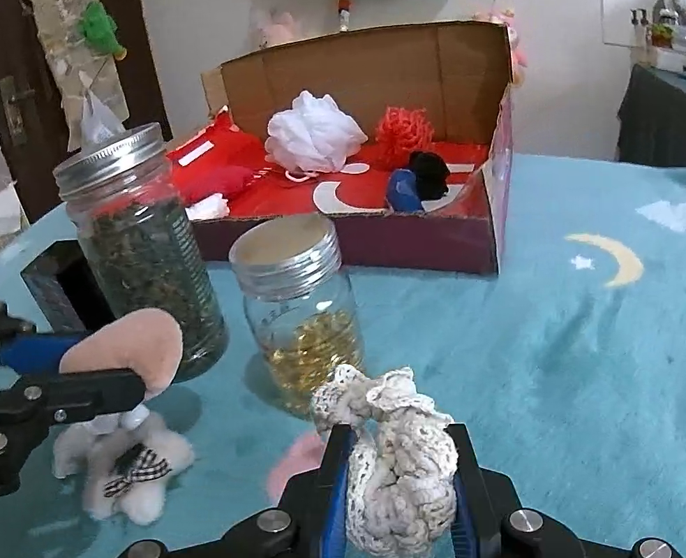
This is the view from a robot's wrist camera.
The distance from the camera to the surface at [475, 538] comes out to 2.6 inches.
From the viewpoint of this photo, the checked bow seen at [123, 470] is 6.2 inches away.
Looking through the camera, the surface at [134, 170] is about 6.6 inches away.
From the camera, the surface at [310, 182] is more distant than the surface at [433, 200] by 2.9 inches.
